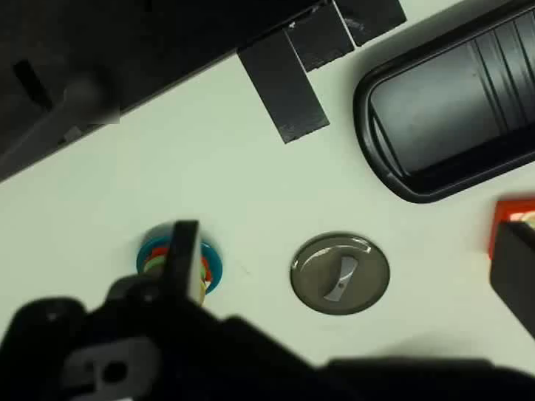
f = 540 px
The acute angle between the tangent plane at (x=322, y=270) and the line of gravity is 88 degrees.
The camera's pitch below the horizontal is 61 degrees.
